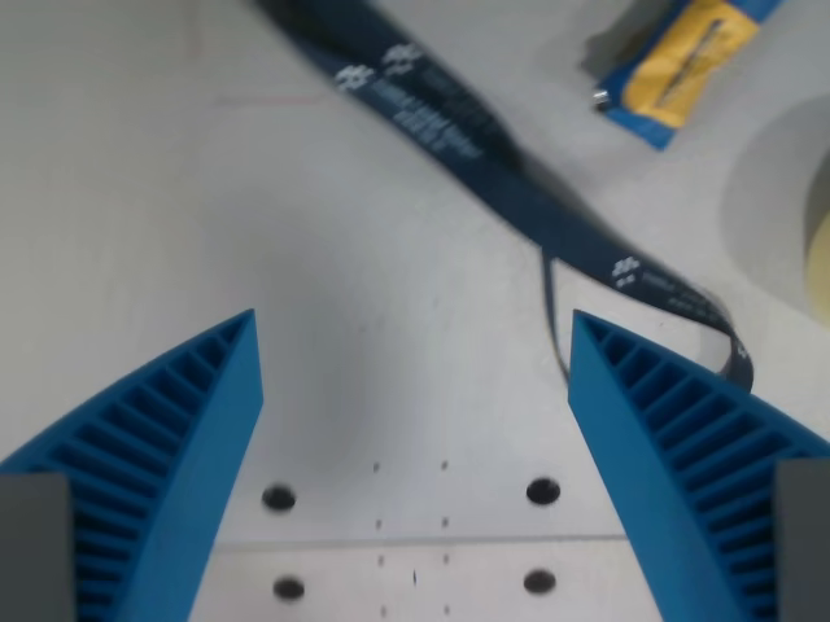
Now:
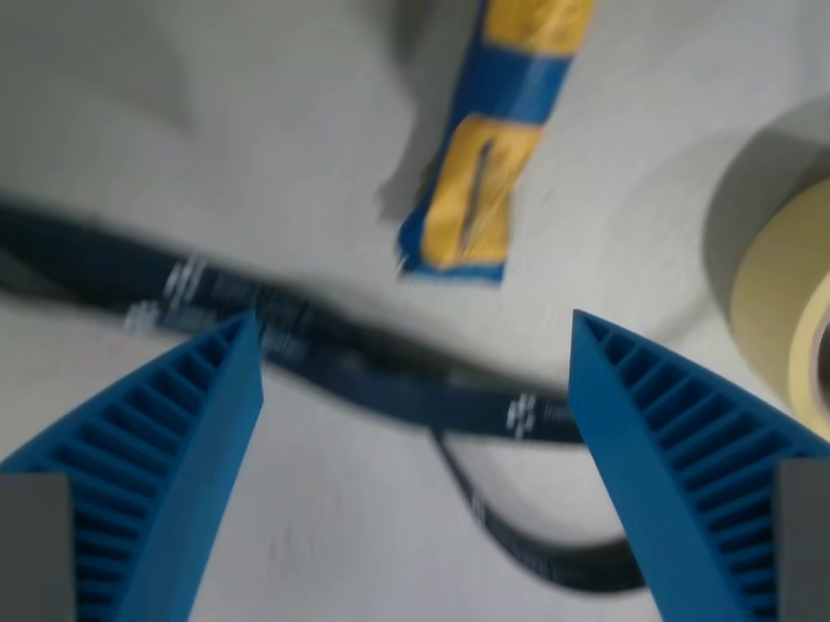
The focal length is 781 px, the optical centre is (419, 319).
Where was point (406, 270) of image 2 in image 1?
[600, 109]
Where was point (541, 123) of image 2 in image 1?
[758, 23]
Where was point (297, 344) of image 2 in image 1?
[472, 148]
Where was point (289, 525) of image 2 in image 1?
[386, 312]
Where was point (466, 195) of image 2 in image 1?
[682, 58]
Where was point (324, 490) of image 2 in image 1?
[429, 290]
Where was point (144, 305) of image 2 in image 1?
[361, 67]
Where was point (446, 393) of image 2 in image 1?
[576, 232]
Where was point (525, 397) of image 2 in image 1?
[631, 260]
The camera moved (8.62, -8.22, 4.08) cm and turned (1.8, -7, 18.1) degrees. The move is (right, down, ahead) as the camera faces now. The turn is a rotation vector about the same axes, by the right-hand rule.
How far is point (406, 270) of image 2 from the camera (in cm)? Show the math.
In image 1: (600, 109)
Lens distortion: small
Corrected for the turn = (600, 109) rotated by (-1.8, 7, -18.1) degrees = (627, 67)
Shift in x = 627 - 406 = 221 px
Pixels from centre = 627 - 419 = 208 px
Depth = (focal length × move right - pixels from centre × move ahead) / shift = (781 × 8.62 - 208 × 4.08) / 221 = (6732.22 - 848.64) / 221 = 5883.58 / 221 = 26.6 cm
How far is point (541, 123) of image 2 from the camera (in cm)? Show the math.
In image 1: (758, 23)
Lens distortion: small
Corrected for the turn = (758, 23) rotated by (-1.8, 7, -18.1) degrees = (758, -74)
Shift in x = 758 - 541 = 217 px
Pixels from centre = 758 - 419 = 339 px
Depth = (focal length × move right - pixels from centre × move ahead) / shift = (781 × 8.62 - 339 × 4.08) / 217 = (6732.22 - 1383.12) / 217 = 5349.1 / 217 = 24.7 cm
